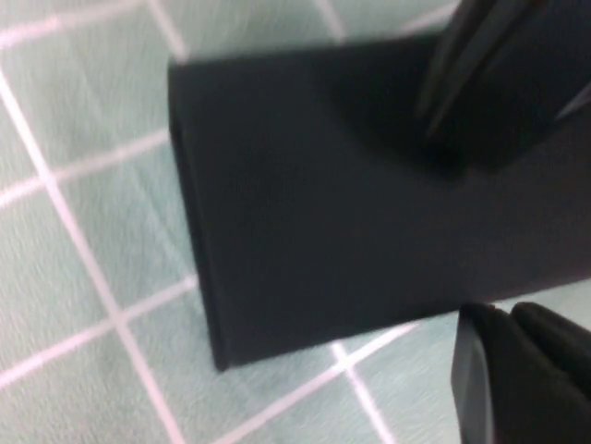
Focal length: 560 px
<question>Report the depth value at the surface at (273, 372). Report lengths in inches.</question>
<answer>6.4</answer>
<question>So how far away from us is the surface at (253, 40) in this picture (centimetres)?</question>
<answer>19.1</answer>
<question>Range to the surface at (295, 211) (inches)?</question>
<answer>4.2</answer>
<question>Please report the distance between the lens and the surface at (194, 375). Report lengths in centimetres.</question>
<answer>15.8</answer>
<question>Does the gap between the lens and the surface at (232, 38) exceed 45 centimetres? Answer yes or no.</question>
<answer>no</answer>
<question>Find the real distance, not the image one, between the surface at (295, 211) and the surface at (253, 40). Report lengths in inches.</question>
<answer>4.2</answer>
